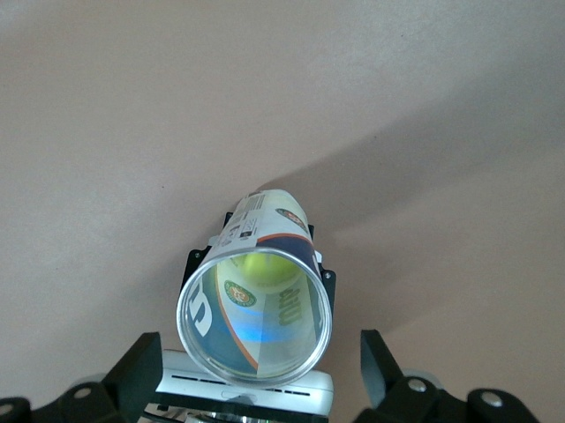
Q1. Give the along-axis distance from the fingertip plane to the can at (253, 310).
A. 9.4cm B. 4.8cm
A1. B

